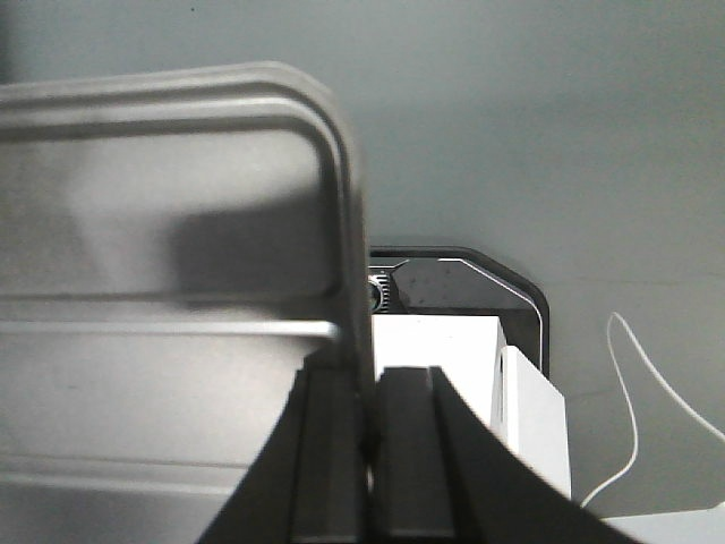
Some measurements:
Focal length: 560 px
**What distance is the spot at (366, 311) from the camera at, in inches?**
5.2

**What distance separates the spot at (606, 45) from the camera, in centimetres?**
87.8

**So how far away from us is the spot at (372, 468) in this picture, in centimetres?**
9.7

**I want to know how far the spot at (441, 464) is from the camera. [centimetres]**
9.4

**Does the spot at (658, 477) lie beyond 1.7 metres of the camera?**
No

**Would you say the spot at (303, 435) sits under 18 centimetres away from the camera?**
Yes

